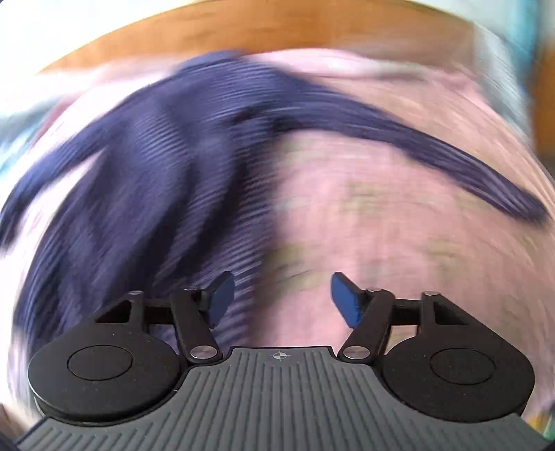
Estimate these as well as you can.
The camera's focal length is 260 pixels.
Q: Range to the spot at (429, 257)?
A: around 27.7 centimetres
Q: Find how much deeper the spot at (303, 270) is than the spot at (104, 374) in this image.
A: around 23.5 centimetres
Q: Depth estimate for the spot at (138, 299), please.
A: around 7.9 centimetres
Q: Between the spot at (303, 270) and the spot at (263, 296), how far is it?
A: around 5.3 centimetres
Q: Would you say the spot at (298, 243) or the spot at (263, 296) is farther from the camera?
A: the spot at (298, 243)
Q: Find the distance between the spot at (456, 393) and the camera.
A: around 3.6 centimetres
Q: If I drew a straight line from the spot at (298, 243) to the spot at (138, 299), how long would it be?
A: around 23.1 centimetres
